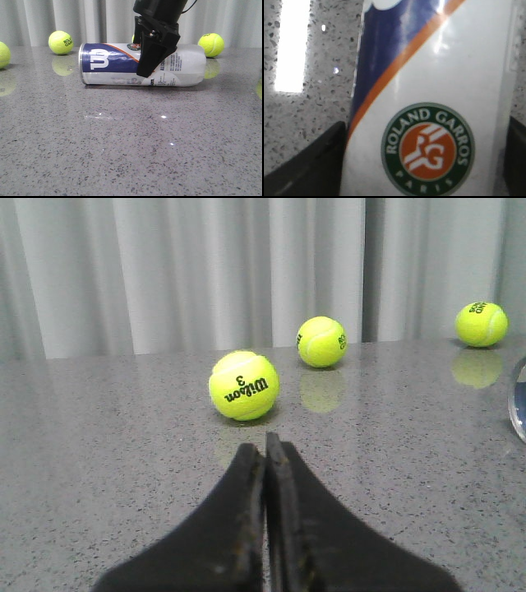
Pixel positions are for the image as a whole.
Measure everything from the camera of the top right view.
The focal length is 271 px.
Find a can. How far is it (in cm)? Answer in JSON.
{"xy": [430, 49], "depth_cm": 7.7}
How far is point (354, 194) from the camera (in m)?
0.082
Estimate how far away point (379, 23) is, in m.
0.080
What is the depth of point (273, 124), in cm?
14.3
